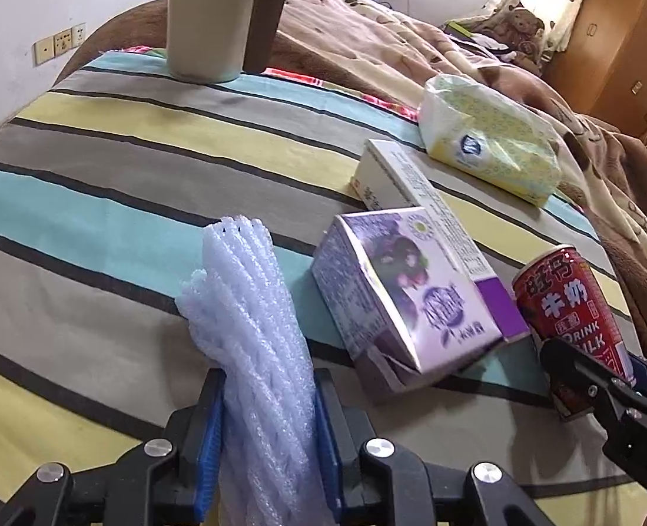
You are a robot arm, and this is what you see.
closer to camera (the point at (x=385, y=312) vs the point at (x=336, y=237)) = point at (x=385, y=312)
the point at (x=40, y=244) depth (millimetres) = 129
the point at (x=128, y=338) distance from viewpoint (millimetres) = 119
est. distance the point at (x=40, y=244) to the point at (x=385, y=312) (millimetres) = 152
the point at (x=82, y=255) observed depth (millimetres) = 133
